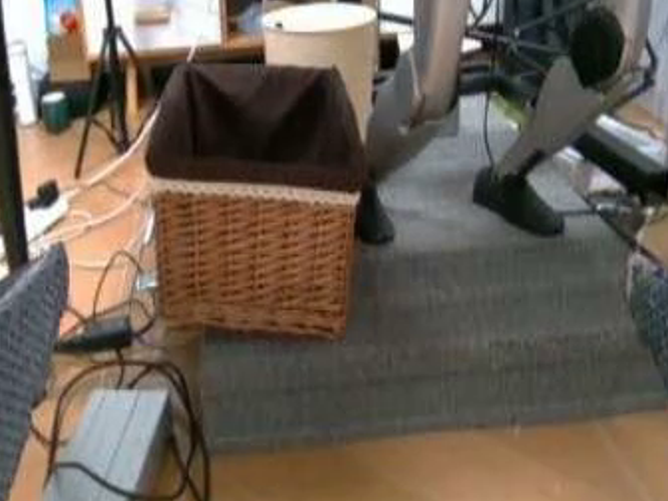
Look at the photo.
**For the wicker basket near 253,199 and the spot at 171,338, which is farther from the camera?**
The spot at 171,338.

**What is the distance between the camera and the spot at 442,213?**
52.1in.

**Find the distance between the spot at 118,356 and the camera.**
46.7in.

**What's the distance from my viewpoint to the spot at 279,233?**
36.9in.

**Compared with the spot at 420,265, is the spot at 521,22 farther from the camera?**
Yes.

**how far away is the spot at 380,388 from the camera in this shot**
38.8in.

